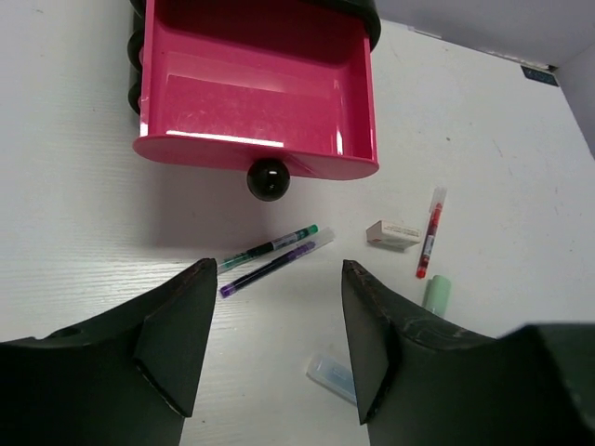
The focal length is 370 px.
Q1. Which one is less deep in the scene, the pens seen at [269, 248] or the knob seen at [267, 177]? Reply in plain English.
A1. Of the pens seen at [269, 248] and the knob seen at [267, 177], the one in front from the camera's view is the knob.

Q2. In terms of distance from the camera, does the spot at [261, 259] exceed the open drawer seen at [260, 102]? (Y/N)
A2. Y

Q3. How far from the open drawer seen at [260, 102] is the pens seen at [269, 248]? Reply in plain English.
A3. The actual distance between the pens seen at [269, 248] and the open drawer seen at [260, 102] is close to 14.7 cm.

Q4. For the spot at [337, 257] and the spot at [399, 169], whose distance to the camera is larger? Reply in plain English.
A4. For the spot at [337, 257] versus the spot at [399, 169], the deeper object is the spot at [399, 169].

Q5. delta depth the spot at [399, 59] vs the spot at [146, 400]? Reply in plain English.
A5. Compared with the spot at [146, 400], the spot at [399, 59] is farther from the lens by 50.2 cm.

Q6. Need depth of the spot at [322, 426] from the camera. Reply in plain English.
A6. In camera coordinates, the spot at [322, 426] has a depth of 33.6 cm.

Q7. Check whether the distance from the camera to the spot at [72, 110] is below 50 cm. (Y/N)
A7. Y

Q8. What is the distance between the spot at [337, 257] and the knob seen at [267, 177], measured point to point? Reply in plain English.
A8. The direct distance between the spot at [337, 257] and the knob seen at [267, 177] works out to 18.6 cm.

